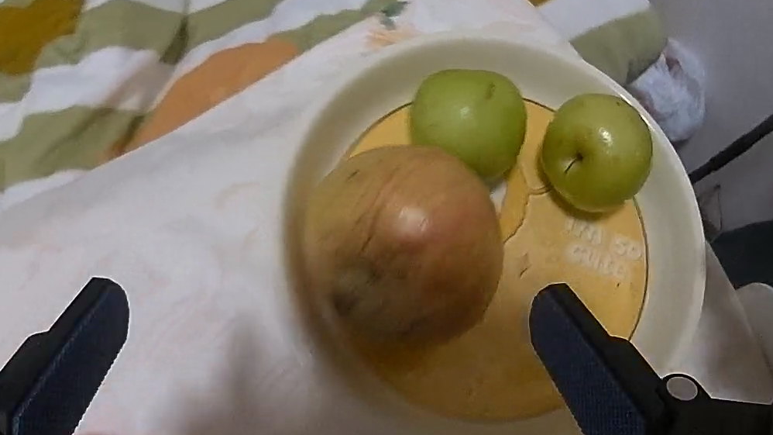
Scanning the photo from its left edge to its right, does the centre come after or before the cream plate at pixel (676, 232)? Before
If this photo were rotated 180 degrees, which would then sit nearer the top edge, the brown pear or the green apple? The brown pear
If you pan a magnifier upward starting at the photo's bottom edge, which of the brown pear or the green apple does it pass over first? The brown pear
